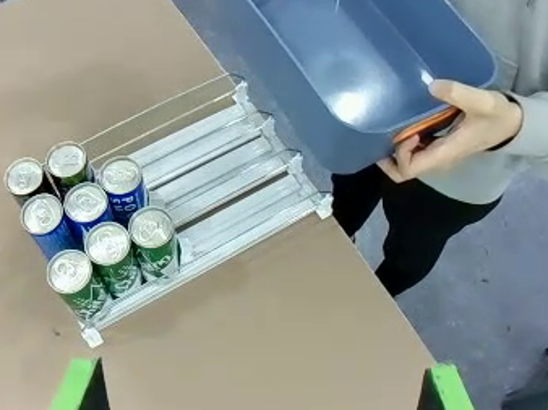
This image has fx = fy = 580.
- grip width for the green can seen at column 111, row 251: 4.5 centimeters.
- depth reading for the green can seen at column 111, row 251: 63.4 centimeters.
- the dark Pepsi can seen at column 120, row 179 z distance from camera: 67.5 centimeters.
